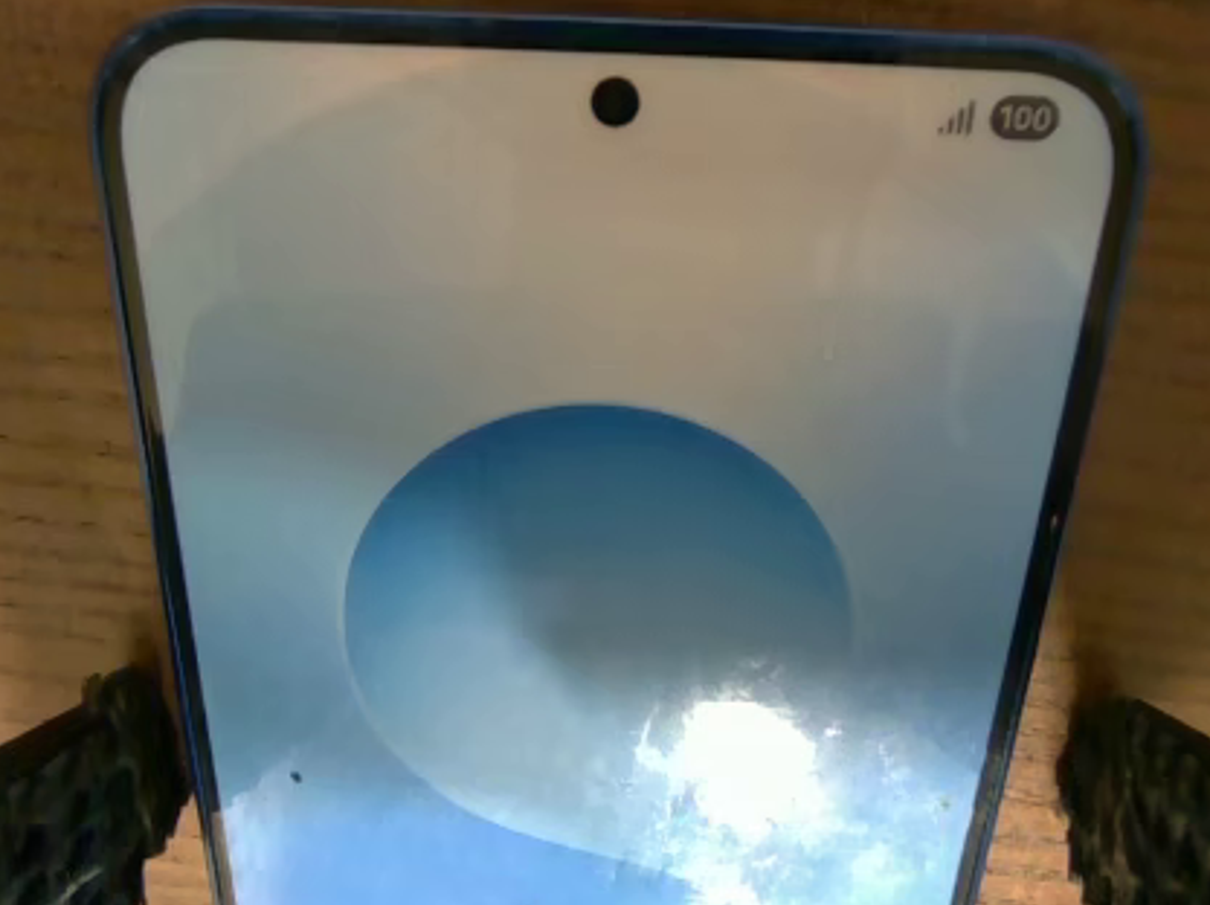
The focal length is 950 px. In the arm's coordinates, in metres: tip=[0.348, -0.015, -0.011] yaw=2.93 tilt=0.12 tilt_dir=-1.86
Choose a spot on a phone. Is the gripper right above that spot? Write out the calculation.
Phone: pixel (619, 300)
Where the gripper would land: (614, 751)
Offset right in the picture ≈ 0.000 m
Offset up in the picture ≈ 0.048 m
Picture right, in the arm's axes = (cos(yaw), sin(yaw)) = (cos(2.93), sin(2.93)) = (-0.978, 0.210)
Picture up, in the arm's axes = (-sin(yaw), cos(yaw)) = (-0.210, -0.978)
Move = offset right · picture right + offset up · picture up = 0.000 · (-0.978, 0.210) + 0.048 · (-0.210, -0.978) = (-0.010, -0.047) m
New position = tip + move = (0.348, -0.015) + (-0.010, -0.047) = (0.338, -0.062) m
Distance to move = √((-0.010)² + (-0.047)²) = 0.048 m
Lined up (within 0.02 m)? 0.048 ≥ 0.02, so no
